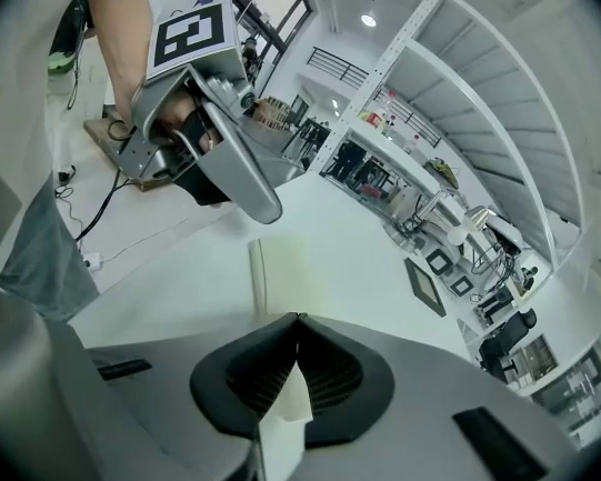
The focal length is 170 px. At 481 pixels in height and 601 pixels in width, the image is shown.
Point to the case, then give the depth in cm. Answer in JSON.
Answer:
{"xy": [282, 272], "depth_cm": 17.3}

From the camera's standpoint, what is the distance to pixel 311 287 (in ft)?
0.614

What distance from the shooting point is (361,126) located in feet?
1.737

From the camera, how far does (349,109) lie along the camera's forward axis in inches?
19.97

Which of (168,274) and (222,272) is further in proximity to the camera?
(222,272)

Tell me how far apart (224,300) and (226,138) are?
0.397 ft

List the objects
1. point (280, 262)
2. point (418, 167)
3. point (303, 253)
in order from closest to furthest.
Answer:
point (280, 262) → point (303, 253) → point (418, 167)

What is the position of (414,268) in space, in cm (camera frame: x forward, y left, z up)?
(41.6, -32.0, -8.2)

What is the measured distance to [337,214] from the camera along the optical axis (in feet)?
1.346

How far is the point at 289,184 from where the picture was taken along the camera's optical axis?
0.388 meters

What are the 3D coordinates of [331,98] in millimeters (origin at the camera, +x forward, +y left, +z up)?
(4559, -1081, 4851)

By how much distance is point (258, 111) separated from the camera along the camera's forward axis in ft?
13.200

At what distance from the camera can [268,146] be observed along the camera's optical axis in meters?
2.610

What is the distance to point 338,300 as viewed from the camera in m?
0.199

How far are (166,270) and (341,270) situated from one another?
0.219m

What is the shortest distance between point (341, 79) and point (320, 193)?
653.9 cm

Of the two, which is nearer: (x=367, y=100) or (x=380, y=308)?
(x=380, y=308)

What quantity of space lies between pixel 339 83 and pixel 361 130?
243.58 inches
